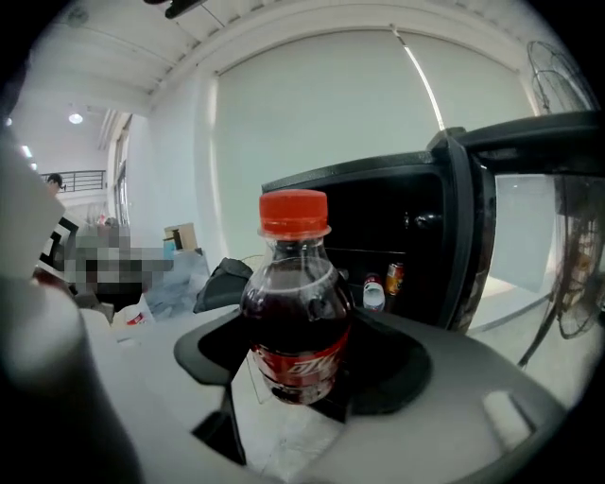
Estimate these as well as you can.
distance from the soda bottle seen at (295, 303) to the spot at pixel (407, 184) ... 226 mm.
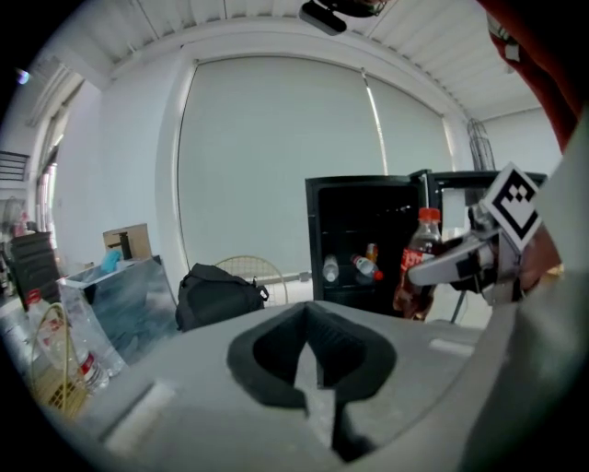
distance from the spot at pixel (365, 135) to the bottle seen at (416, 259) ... 1315 mm.
